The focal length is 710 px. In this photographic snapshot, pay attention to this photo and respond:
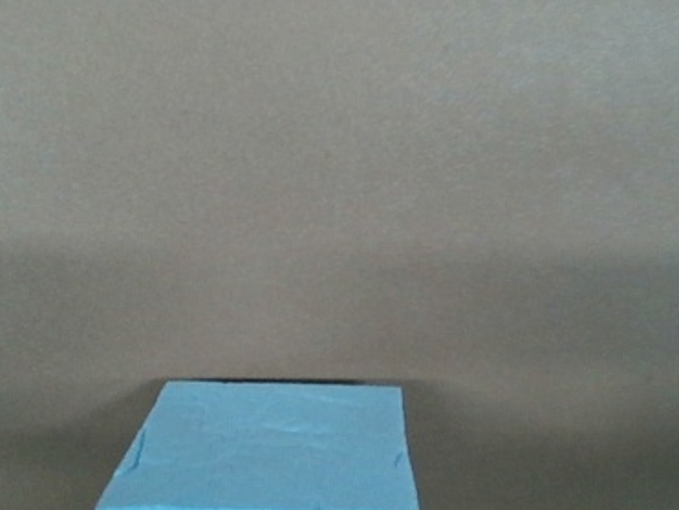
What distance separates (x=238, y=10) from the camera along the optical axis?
0.585 ft

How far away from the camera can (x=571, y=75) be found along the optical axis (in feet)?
0.627

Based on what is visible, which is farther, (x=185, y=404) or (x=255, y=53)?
(x=255, y=53)

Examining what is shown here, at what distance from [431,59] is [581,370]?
92 millimetres

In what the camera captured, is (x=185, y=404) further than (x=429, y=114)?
No

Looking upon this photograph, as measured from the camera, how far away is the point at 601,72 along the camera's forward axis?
0.192 metres

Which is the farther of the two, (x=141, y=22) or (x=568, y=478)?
(x=568, y=478)

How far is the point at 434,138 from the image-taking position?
0.186 metres

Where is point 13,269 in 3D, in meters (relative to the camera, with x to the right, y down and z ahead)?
(-0.080, 0.004, 0.172)

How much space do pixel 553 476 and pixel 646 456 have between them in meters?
0.028

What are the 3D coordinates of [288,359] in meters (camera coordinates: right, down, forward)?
(-0.013, 0.027, 0.183)

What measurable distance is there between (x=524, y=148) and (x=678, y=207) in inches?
1.84

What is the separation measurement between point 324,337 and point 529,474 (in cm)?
7.0

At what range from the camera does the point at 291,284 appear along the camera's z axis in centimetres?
18.2

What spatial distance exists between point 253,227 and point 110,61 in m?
0.053

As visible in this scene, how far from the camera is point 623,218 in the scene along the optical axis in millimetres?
195

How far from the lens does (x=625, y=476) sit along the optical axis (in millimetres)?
198

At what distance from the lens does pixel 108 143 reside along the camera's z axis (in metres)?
0.174

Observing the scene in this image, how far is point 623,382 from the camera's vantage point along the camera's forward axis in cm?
19.7

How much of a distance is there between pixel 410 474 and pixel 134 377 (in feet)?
0.268

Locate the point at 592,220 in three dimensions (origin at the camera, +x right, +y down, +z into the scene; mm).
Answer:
(67, -9, 193)
